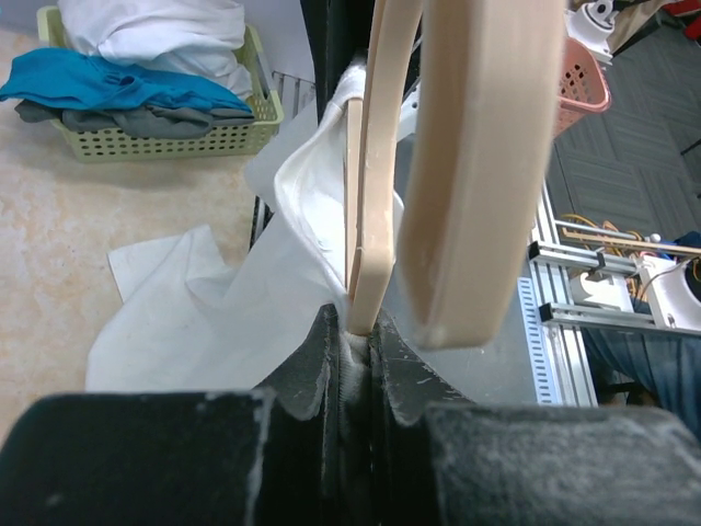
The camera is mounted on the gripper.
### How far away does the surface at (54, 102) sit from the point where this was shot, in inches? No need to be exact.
Looks like 19 inches.

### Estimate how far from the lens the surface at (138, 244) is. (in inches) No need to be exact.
Roughly 22 inches.

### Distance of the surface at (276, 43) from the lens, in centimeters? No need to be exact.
Maybe 74 centimeters.

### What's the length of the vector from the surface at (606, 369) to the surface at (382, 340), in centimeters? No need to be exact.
About 116 centimeters apart.

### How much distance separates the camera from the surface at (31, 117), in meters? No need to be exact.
The depth is 0.50 meters.

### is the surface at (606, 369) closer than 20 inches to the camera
no

